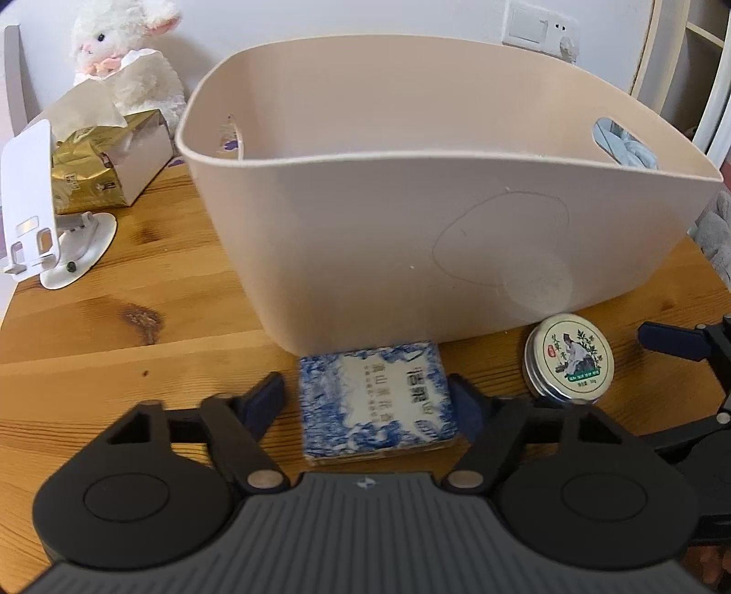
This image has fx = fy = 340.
camera-to-surface at (532,201) distance: 8.8 cm
straight-line distance the surface at (545,190) to the surface at (428,388): 9.0 cm
line length the surface at (394,276) to the surface at (532,201): 5.0 cm
estimated 3D distance, the surface at (544,302) to the surface at (564,129): 21.7 cm
